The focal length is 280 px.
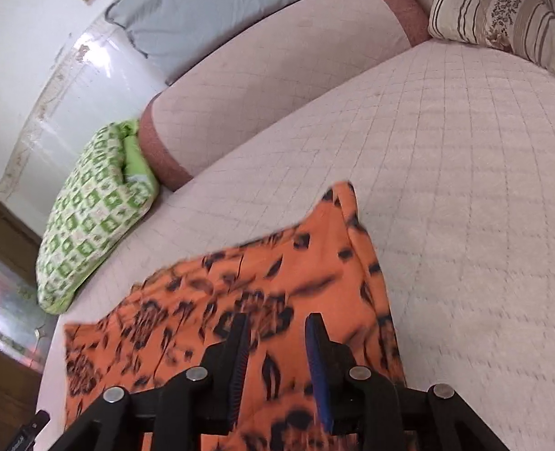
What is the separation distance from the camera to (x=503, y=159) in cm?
18.9

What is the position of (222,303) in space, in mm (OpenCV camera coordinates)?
(-50, 70, 241)

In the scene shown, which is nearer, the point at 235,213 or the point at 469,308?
the point at 469,308

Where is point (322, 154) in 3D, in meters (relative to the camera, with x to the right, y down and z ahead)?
(0.060, -0.096, 0.362)

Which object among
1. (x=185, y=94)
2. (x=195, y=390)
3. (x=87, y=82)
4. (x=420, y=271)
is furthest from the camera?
(x=87, y=82)

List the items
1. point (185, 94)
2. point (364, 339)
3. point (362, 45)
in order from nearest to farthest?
1. point (364, 339)
2. point (362, 45)
3. point (185, 94)

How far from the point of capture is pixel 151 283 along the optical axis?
1.090ft

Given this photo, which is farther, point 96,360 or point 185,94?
point 185,94

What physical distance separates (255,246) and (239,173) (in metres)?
0.224

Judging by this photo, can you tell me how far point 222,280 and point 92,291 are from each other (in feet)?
1.657

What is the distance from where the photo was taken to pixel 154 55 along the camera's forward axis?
0.612 m

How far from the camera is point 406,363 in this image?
146 millimetres

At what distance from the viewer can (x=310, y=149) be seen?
388 mm

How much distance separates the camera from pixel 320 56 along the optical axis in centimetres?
51.1

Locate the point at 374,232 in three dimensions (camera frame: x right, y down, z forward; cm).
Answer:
(8.5, 0.5, 23.4)

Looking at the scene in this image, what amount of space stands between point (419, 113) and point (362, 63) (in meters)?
0.299

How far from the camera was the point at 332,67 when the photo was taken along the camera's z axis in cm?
52.2

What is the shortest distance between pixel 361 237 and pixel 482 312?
0.330 ft

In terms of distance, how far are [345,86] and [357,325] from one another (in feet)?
1.579

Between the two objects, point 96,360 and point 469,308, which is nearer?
point 469,308

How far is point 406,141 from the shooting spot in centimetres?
28.5

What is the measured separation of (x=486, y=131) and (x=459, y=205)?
0.111 m

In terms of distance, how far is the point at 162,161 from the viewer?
636 millimetres
